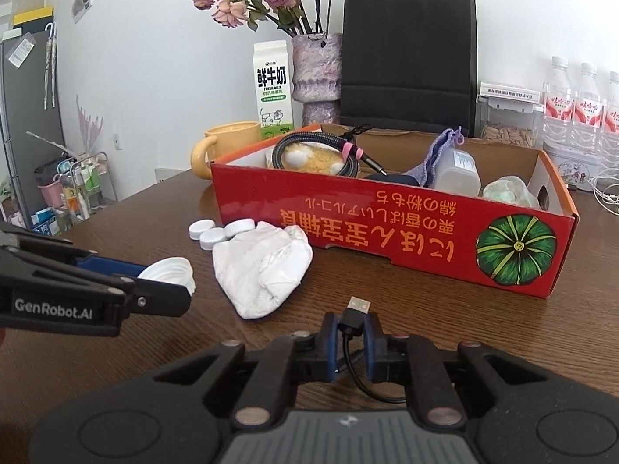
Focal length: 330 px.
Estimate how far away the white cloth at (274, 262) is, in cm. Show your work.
True span ≈ 7.3 cm
Edge pixels: (222, 289), (309, 245)
Span in the image = √((309 - 222)² + (289 - 245)²) = 97 px
Depth = focal length × true span / span in the image = 330 × 7.3 / 97 = 24.8 cm
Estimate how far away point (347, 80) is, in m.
0.580
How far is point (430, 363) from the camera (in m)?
0.078
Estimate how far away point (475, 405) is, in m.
0.068
